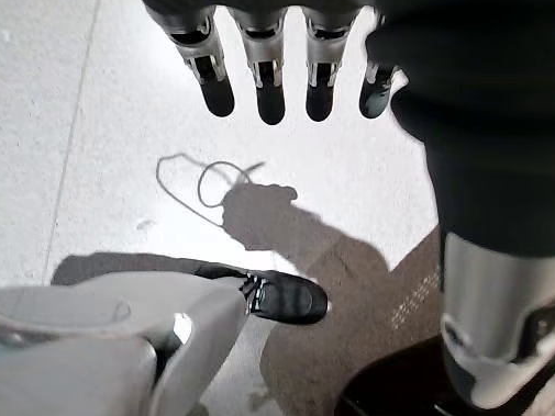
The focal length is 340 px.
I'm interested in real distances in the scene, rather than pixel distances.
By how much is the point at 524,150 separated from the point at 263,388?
1.690ft

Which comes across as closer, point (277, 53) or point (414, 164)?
point (277, 53)

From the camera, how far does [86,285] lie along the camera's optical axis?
22.4cm

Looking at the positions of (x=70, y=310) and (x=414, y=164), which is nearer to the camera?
(x=70, y=310)

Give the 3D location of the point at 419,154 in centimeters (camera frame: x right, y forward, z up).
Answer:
(22.1, 53.7, 8.4)

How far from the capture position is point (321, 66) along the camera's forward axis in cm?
17.5

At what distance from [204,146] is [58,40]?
0.251 m

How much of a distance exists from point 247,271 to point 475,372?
0.427 metres

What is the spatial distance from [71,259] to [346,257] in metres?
0.387

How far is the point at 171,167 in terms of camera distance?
1.642 feet

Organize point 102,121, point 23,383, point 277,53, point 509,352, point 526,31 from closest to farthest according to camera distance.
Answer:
point 526,31, point 509,352, point 23,383, point 277,53, point 102,121

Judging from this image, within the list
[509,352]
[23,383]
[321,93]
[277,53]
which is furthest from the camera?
[321,93]

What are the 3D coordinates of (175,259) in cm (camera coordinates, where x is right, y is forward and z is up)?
(-14.6, 49.0, -7.4)

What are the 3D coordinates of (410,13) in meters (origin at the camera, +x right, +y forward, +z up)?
(0.021, 0.055, 0.031)

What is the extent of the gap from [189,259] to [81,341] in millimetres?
337

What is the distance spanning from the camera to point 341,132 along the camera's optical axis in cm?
53.1

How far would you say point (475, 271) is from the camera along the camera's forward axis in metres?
0.074

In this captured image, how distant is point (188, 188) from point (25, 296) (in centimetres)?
32.1

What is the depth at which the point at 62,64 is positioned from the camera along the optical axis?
0.489 m

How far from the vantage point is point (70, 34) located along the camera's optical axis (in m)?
0.493

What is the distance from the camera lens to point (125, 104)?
0.498 m

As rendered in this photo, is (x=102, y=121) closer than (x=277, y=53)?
No

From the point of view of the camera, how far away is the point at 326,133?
53.0 cm
